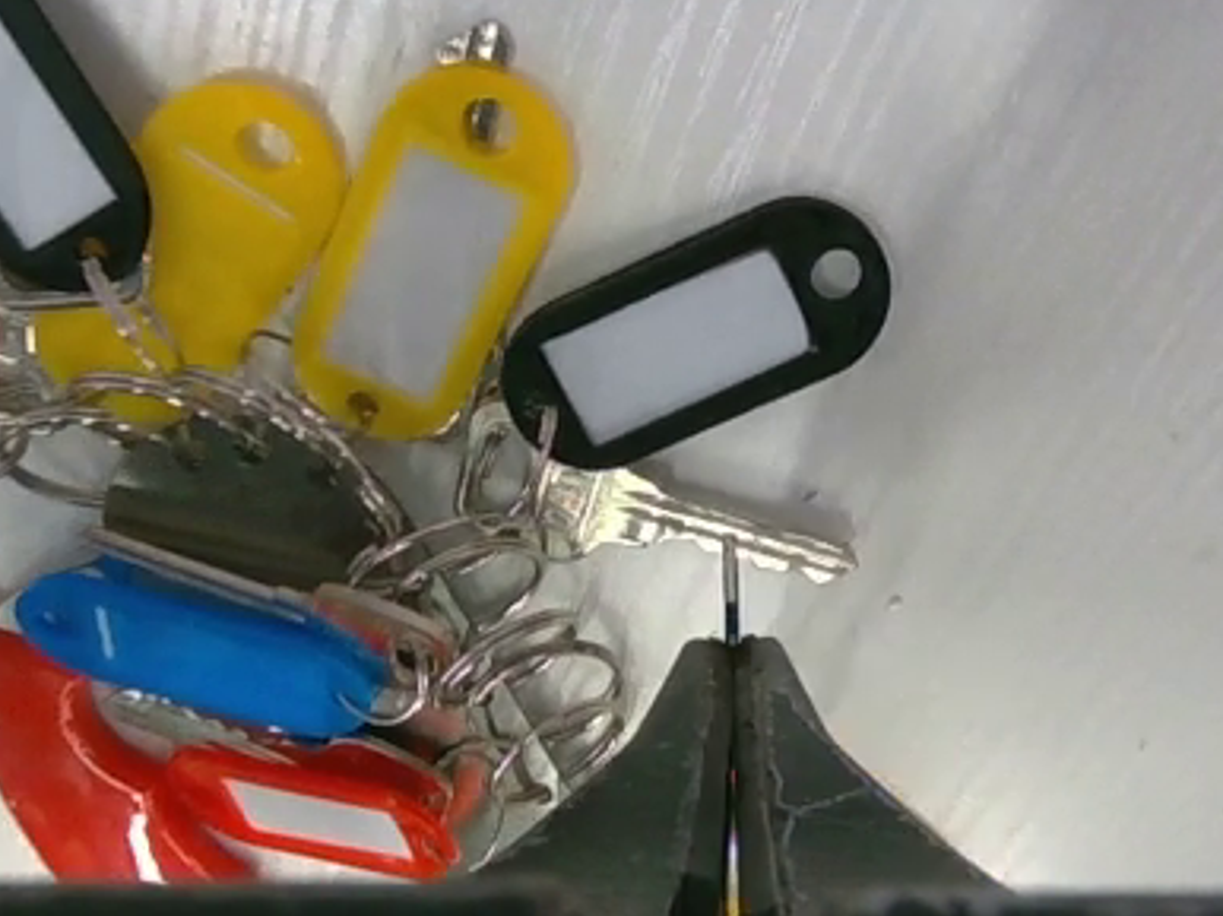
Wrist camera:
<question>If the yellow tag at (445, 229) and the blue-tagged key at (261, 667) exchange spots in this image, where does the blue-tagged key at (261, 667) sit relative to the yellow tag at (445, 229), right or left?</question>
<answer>right</answer>
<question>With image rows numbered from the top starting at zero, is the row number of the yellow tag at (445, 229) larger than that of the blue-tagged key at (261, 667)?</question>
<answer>no</answer>
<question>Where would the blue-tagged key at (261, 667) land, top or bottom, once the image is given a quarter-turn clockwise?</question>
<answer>top</answer>
